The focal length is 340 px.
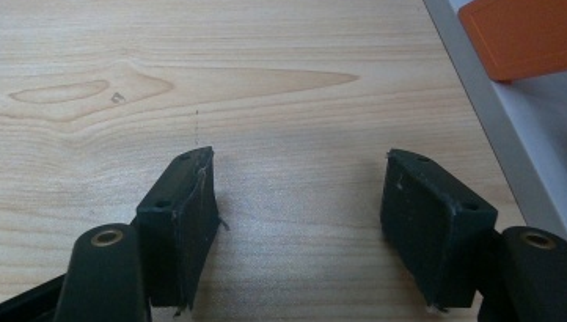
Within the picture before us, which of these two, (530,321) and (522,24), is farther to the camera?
(522,24)

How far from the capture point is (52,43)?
14.1 cm

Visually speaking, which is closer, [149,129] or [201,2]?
[149,129]

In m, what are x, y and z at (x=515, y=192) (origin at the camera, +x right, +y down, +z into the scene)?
(0.076, 0.010, 0.115)

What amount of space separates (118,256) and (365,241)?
0.072 meters

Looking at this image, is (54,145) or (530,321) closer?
(530,321)

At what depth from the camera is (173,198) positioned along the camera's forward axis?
7.0cm

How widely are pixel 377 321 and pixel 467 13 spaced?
0.383 ft

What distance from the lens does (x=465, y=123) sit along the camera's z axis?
0.129m

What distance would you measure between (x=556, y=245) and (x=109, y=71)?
148mm

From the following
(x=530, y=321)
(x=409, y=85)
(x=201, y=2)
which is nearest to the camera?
(x=530, y=321)

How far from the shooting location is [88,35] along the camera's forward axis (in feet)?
0.472

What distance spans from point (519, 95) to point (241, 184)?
0.335ft

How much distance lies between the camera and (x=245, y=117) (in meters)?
0.126

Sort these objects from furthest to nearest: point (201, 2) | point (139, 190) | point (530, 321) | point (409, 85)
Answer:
point (201, 2), point (409, 85), point (139, 190), point (530, 321)

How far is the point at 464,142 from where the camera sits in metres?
0.125

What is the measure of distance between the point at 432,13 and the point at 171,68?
0.386 feet

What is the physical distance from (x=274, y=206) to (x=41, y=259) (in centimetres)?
7.1

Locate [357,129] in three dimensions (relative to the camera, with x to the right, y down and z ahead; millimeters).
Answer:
(27, -11, 126)

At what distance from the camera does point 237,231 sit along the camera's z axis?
0.105 m

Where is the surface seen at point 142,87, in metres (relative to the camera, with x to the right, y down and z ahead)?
(-0.055, -0.029, 0.131)

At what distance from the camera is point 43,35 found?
0.468 ft

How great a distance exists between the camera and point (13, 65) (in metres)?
0.134
